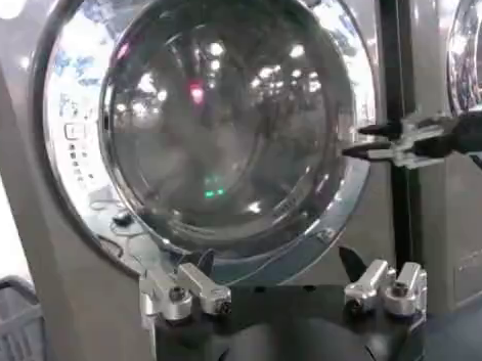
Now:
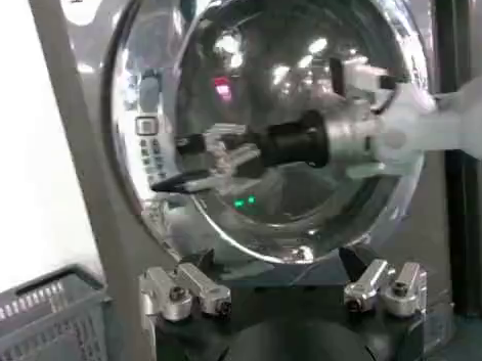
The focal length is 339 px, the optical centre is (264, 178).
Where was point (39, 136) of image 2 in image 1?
out of view
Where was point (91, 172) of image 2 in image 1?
[20, 178]
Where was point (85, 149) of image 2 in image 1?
[12, 154]
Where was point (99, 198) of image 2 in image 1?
[29, 207]
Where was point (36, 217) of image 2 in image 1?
out of view
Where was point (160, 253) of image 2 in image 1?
[98, 264]
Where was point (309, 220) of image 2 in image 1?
[258, 227]
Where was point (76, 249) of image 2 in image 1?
[12, 259]
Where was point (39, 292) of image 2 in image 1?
out of view
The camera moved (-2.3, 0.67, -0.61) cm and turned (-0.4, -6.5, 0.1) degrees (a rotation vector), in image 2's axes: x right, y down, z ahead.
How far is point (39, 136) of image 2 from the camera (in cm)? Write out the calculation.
Same point in image 1: out of view, so can't triangulate
Depth ≈ 94.1 cm
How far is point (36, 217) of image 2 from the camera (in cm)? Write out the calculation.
Same point in image 1: out of view, so can't triangulate
Depth ≈ 95.8 cm
